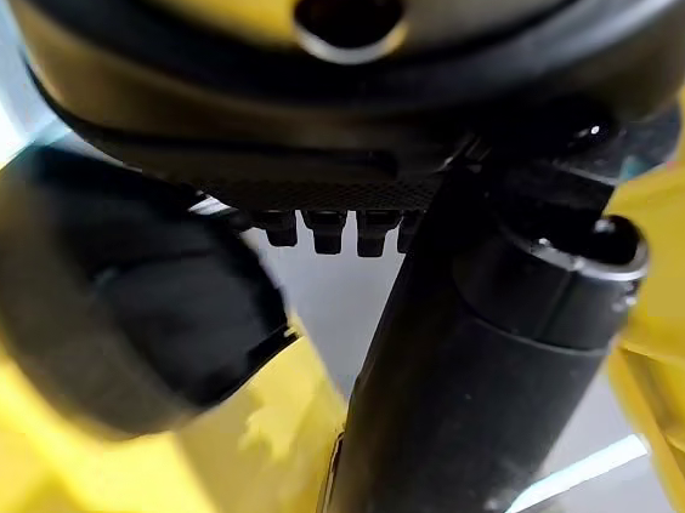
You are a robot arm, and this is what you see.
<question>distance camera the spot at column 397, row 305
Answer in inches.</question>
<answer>Depth: 2.8 inches.</answer>
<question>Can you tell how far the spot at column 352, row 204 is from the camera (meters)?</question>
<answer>Looks like 0.081 meters.</answer>
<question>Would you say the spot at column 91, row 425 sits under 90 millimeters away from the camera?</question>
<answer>No.</answer>
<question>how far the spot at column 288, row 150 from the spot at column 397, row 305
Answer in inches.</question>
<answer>Straight line: 1.3 inches.</answer>
